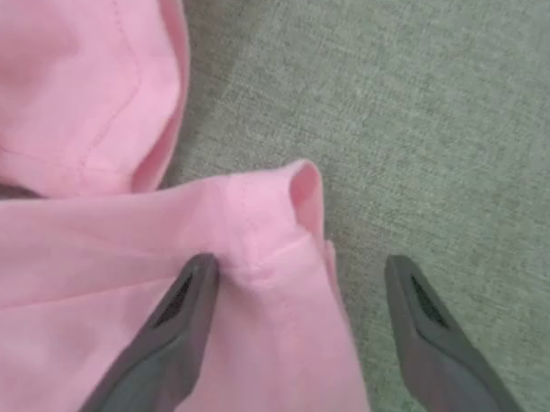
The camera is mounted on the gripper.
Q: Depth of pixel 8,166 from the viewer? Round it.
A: around 5 in
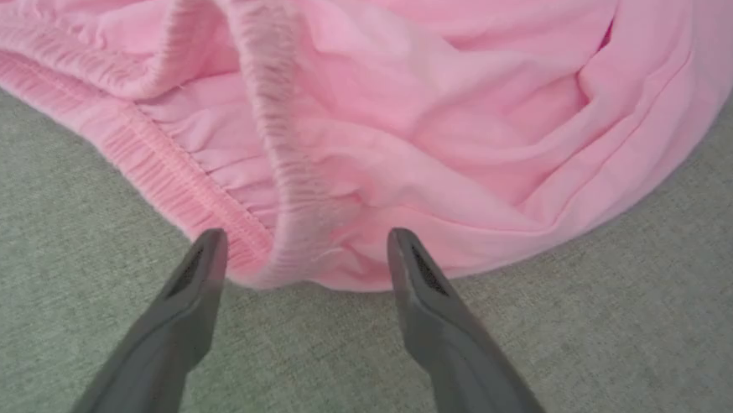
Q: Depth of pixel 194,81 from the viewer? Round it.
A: around 5 in
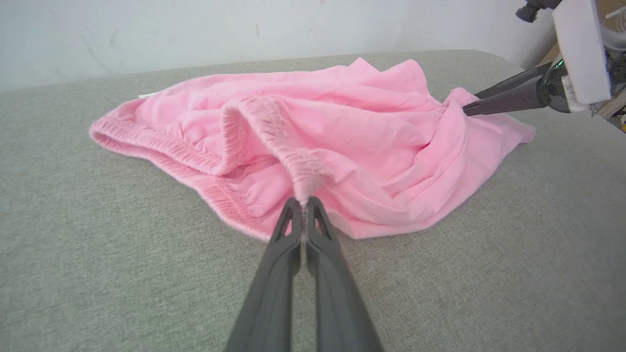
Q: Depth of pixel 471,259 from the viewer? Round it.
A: around 7 in
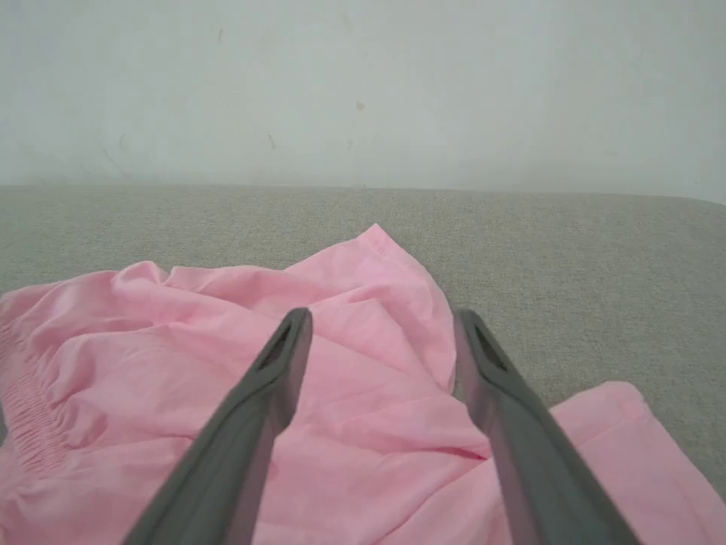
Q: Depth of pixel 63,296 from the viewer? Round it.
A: around 10 in
